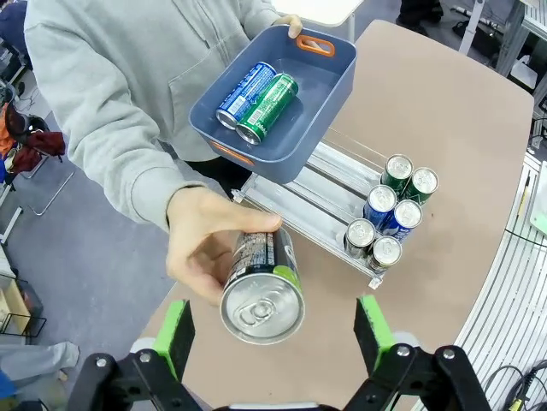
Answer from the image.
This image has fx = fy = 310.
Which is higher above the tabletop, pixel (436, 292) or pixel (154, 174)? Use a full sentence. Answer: The one that's higher is pixel (154, 174).
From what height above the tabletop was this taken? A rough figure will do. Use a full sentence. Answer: The camera is 65cm above the tabletop.
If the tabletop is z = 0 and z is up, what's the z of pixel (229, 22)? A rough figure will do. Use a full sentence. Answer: Measured up from the tabletop, pixel (229, 22) is at 29cm.
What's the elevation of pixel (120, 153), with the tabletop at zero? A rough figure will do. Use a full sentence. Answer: Measured up from the tabletop, pixel (120, 153) is at 37cm.
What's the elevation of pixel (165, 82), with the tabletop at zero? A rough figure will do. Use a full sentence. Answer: Relative to the tabletop, the height of pixel (165, 82) is 28cm.
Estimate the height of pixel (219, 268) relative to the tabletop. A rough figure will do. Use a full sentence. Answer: Pixel (219, 268) is 36cm above the tabletop.
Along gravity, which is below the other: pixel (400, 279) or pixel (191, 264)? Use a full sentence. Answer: The one that's lower is pixel (400, 279).
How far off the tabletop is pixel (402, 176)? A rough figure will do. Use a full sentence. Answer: Pixel (402, 176) is 14cm above the tabletop.
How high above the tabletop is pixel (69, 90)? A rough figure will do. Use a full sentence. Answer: Pixel (69, 90) is 42cm above the tabletop.
